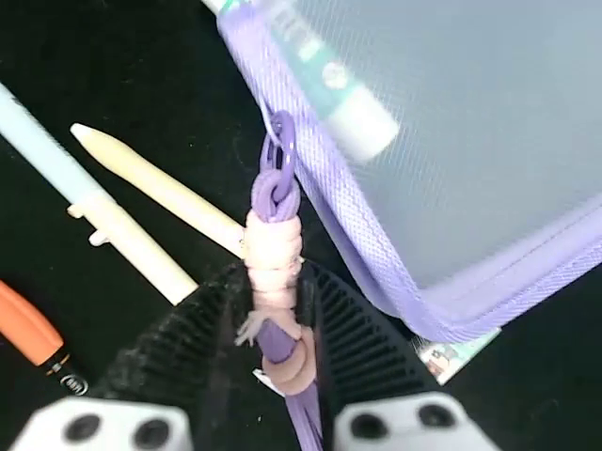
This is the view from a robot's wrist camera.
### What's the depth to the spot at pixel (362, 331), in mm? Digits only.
103

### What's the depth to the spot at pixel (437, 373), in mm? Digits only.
181

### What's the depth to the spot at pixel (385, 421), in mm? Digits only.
76

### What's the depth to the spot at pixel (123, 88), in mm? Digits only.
160

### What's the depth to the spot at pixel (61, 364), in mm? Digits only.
186

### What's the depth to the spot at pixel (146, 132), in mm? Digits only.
165

